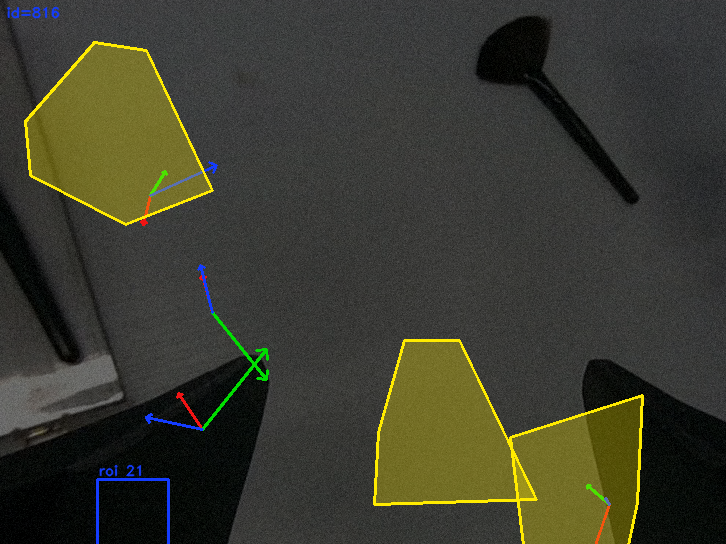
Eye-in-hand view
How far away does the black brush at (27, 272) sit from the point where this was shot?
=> Approximately 11.9 inches
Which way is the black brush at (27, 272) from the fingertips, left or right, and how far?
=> 8.6 inches to the left
